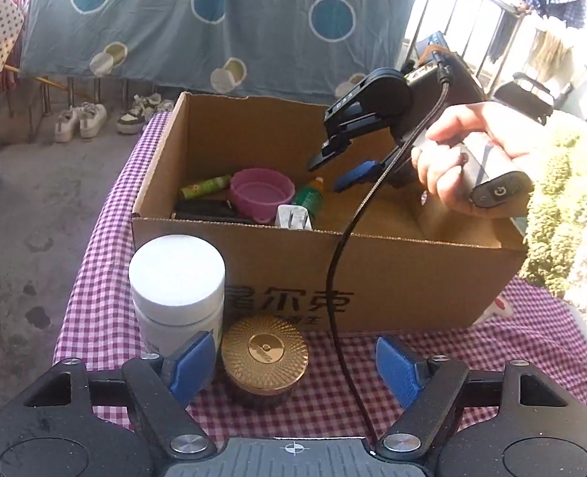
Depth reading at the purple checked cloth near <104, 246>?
Around 29.6cm
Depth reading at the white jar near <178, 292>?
Around 16.0cm
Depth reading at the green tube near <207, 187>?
Around 36.4cm
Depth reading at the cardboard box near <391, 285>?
Around 24.7cm
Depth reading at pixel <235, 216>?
Around 34.4cm
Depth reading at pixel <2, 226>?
Around 82.1cm
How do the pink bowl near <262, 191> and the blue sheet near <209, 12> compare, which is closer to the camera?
The pink bowl
